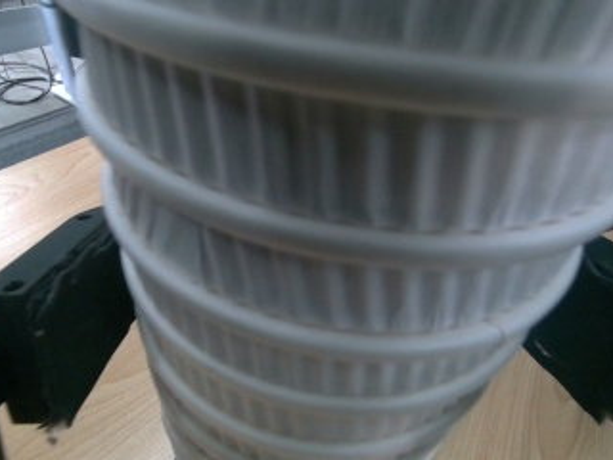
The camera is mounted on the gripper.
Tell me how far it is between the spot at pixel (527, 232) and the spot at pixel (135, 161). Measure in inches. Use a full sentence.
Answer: Going straight from the spot at pixel (527, 232) to the spot at pixel (135, 161) covers 1.6 inches.
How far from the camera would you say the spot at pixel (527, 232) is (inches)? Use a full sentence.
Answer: In this image, the depth of the spot at pixel (527, 232) is roughly 1.6 inches.
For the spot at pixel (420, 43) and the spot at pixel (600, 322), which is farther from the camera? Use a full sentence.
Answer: Measured from the camera, the farther of the spot at pixel (420, 43) and the spot at pixel (600, 322) is the spot at pixel (600, 322).
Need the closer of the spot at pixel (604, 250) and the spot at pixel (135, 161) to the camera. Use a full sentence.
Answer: Of the spot at pixel (135, 161) and the spot at pixel (604, 250), the one nearer the lens is the spot at pixel (135, 161).
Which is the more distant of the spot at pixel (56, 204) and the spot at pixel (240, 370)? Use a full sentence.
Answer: Of the spot at pixel (56, 204) and the spot at pixel (240, 370), the one farther from the camera is the spot at pixel (56, 204).
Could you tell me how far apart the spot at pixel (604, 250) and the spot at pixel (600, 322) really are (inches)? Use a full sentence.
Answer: Measured point to point, the spot at pixel (604, 250) and the spot at pixel (600, 322) are 0.5 inches apart.
